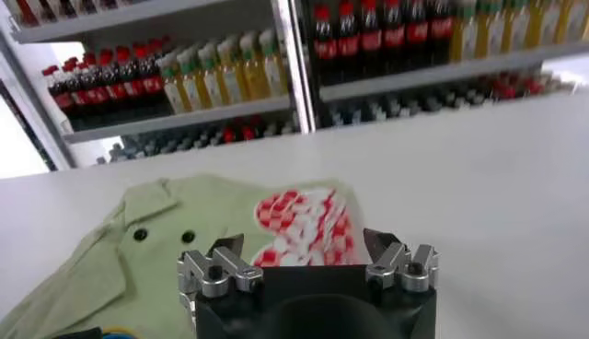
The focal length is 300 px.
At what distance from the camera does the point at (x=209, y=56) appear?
93.3 cm.
